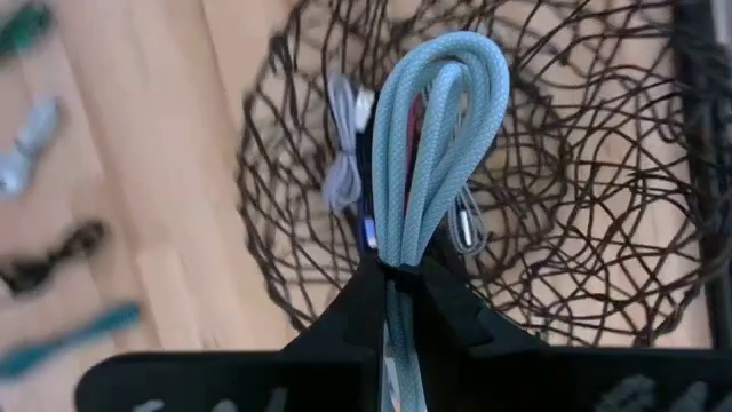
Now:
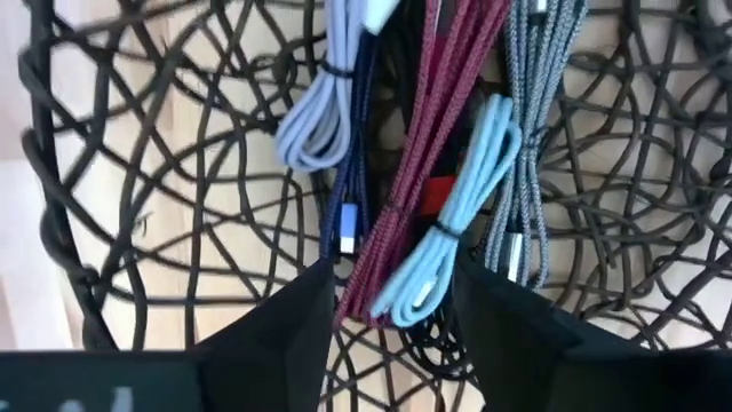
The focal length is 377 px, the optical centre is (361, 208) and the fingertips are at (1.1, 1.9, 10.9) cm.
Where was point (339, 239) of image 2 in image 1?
[367, 240]
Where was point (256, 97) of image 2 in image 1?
[308, 174]
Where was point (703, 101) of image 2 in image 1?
[540, 118]
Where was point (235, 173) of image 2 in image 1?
[304, 216]
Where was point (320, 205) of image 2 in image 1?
[351, 225]
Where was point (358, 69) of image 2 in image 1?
[357, 149]
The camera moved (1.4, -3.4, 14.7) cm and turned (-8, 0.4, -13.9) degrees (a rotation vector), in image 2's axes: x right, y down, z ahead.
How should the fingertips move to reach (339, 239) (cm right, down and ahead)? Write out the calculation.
Match in image 1: (367, 240)
Lens distortion: small
Corrected for the turn = (367, 240) rotated by (8, -0.4, 13.9) degrees = (363, 188)
Parallax in y = 188 - 239 = -51 px
Pixels from centre = 188 - 208 = -20 px
Depth = (focal length * move down - pixels from centre * move ahead) / parallax = (377 * (-3.4) - (-20) * 14.7) / (-51) = (-1281.8 - (-294)) / (-51) = -987.8 / (-51) = 19.4 cm
Right of the camera = (x - centre x) * depth / focal length = (339 - 361) * 19.4 / 377 = -1.1 cm
Down from the camera = (y - centre y) * depth / focal length = (239 - 208) * 19.4 / 377 = 1.6 cm
Offset = (right, down, depth) - fingertips = (-1.1, 1.6, 19.4) - (1.1, 1.9, 10.9) = (-2.2, -0.3, 8.5) cm
Would the fingertips close on that exact spot? no
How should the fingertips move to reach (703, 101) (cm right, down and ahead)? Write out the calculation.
Match in image 1: (540, 118)
Lens distortion: small
Corrected for the turn = (540, 118) rotated by (8, -0.4, 13.9) degrees = (567, 109)
Parallax in x = 567 - 703 = -136 px
Pixels from centre = 567 - 361 = 206 px
Depth = (focal length * move right - pixels from centre * move ahead) / parallax = (377 * 1.4 - 206 * 14.7) / (-136) = (527.8 - 3028.2) / (-136) = -2500.4 / (-136) = 18.4 cm
Right of the camera ~ 16.9 cm
Down from the camera ~ -5.3 cm
Offset = (right, down, depth) - fingertips = (16.9, -5.3, 18.4) - (1.1, 1.9, 10.9) = (15.8, -7.2, 7.5) cm
Would the fingertips close on that exact spot? no
